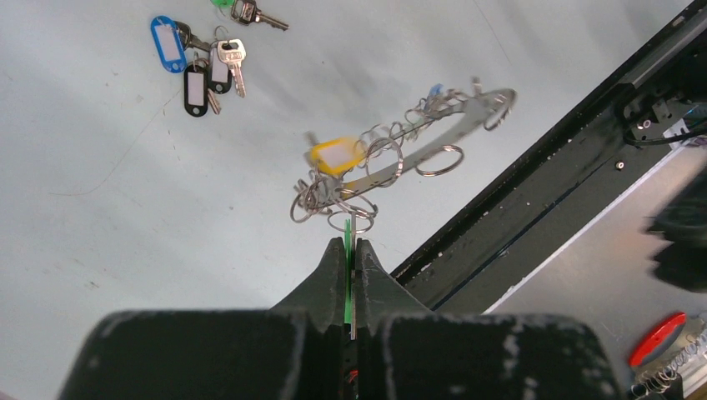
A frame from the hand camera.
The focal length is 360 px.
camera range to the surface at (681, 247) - 109 mm
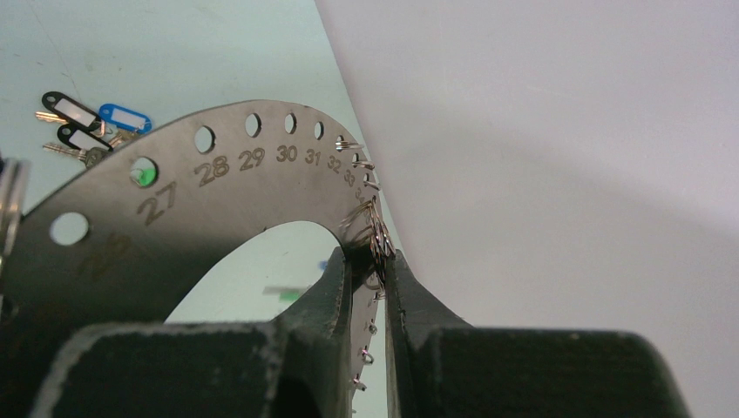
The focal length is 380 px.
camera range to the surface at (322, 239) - 567 mm
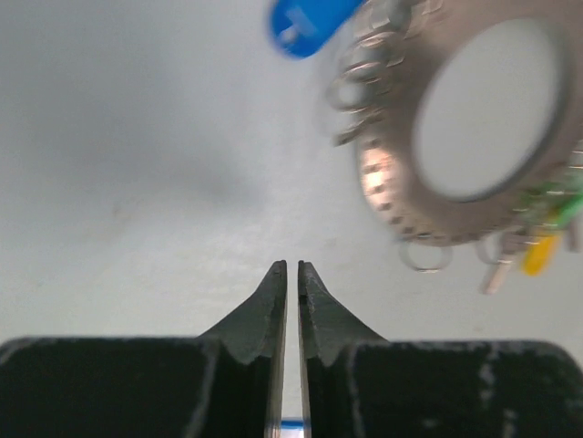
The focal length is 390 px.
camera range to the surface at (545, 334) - 297 mm
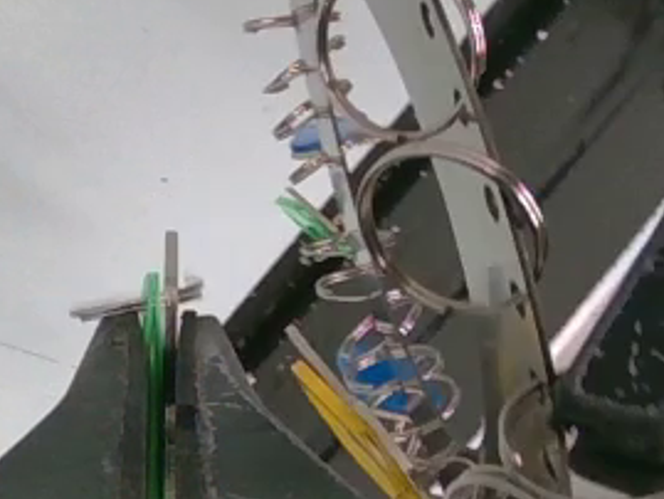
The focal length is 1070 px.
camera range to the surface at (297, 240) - 483 mm
